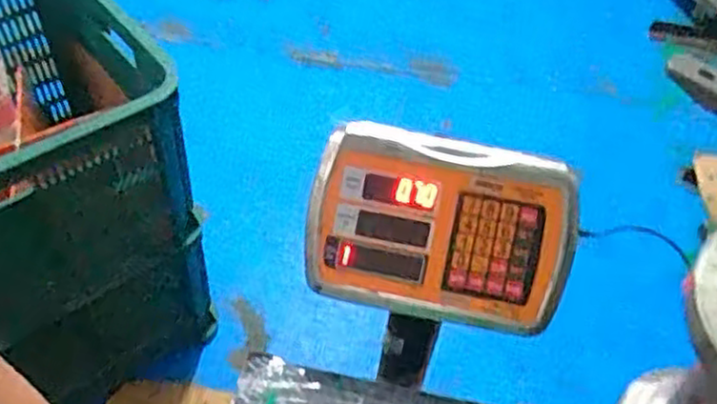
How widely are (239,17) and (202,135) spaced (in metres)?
0.328

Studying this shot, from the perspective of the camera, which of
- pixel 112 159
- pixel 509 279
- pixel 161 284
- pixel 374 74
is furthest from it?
pixel 374 74

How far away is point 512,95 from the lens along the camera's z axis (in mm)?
1950

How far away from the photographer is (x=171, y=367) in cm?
121.2

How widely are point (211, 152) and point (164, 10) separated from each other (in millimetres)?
397

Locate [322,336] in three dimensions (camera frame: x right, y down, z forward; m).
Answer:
(-0.069, 0.262, 1.392)

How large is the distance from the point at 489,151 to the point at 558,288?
0.144m

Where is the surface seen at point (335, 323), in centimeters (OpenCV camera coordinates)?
(-4.5, 23.5, 138.3)

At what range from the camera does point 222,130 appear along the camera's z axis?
75.28 inches

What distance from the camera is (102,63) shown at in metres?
1.035

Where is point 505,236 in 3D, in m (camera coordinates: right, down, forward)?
(0.135, 0.032, 0.657)

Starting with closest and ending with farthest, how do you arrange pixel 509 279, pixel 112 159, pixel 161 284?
pixel 509 279 < pixel 112 159 < pixel 161 284

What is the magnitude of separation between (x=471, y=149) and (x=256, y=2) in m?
1.349

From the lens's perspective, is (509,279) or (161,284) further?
(161,284)

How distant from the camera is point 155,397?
1.200 metres

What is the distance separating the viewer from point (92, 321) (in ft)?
3.469

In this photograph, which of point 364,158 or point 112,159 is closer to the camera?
point 364,158

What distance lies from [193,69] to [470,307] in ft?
4.614

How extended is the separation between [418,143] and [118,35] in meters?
0.496

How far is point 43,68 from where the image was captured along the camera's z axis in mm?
1097

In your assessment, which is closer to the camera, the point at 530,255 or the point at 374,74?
the point at 530,255

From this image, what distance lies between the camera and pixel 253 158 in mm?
1920

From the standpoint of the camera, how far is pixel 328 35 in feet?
6.394
